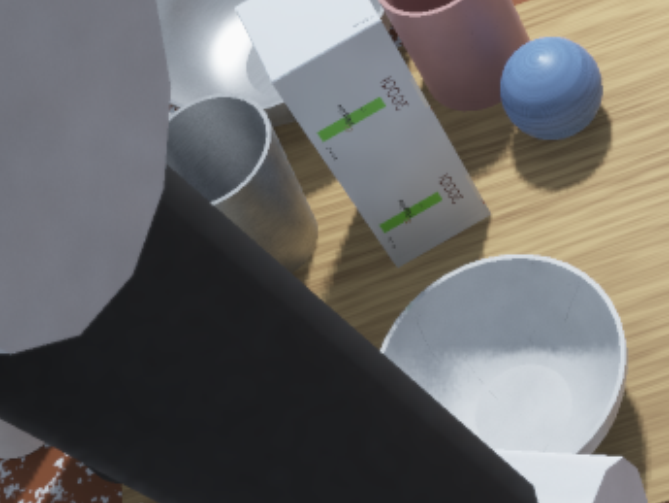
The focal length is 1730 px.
1. Camera distance of the cup at (223,158)?
115.2 centimetres.
2. Determine whether point (95,140) or the box at (361,107) is closer to the camera.
Point (95,140).
3. I'm checking: the mug at (458,32) further than 200 centimetres from the camera?
Nope.
